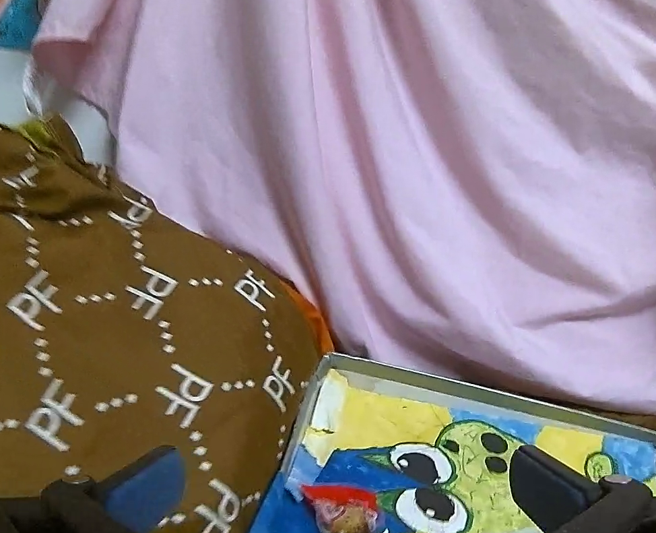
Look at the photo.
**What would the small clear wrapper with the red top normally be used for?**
Holding a small item, such as a snack

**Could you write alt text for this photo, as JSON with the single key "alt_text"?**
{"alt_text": "A brown patterned fabric beside a painted tray with a cartoonish green creature, in front of draped pink cloth"}

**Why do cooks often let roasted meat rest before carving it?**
Resting lets the juices settle back through the meat, so less runs out when it is cut.

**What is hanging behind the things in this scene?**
A plain, softly folded pink cloth hangs behind them.

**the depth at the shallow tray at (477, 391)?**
around 408 millimeters

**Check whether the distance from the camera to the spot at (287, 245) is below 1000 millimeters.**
yes

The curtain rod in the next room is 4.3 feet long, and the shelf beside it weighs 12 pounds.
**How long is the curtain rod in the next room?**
4.3 feet

